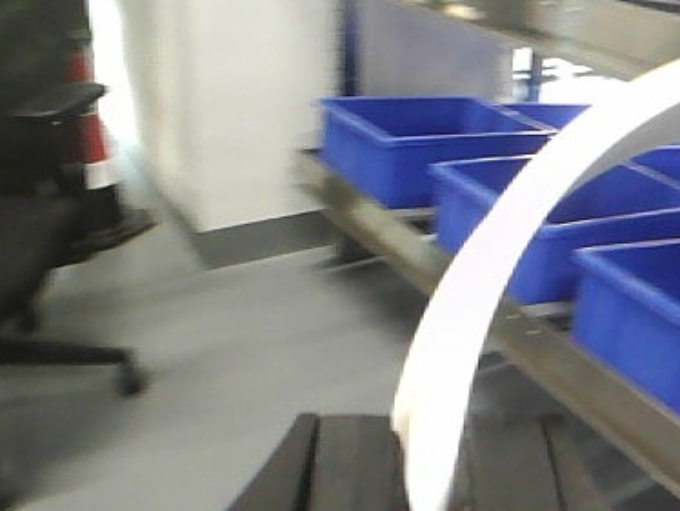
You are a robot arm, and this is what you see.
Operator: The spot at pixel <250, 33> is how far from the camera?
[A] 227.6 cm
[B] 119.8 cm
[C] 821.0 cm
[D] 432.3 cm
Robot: [A] 227.6 cm
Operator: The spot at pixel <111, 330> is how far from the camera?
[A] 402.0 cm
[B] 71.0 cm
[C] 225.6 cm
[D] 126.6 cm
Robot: [C] 225.6 cm
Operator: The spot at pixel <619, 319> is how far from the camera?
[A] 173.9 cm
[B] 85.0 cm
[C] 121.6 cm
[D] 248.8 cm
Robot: [C] 121.6 cm
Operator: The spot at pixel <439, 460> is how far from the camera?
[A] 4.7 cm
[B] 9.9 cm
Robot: [B] 9.9 cm
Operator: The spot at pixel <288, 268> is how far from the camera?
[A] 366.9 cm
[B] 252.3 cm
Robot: [B] 252.3 cm
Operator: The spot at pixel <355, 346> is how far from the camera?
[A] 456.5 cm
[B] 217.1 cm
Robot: [B] 217.1 cm
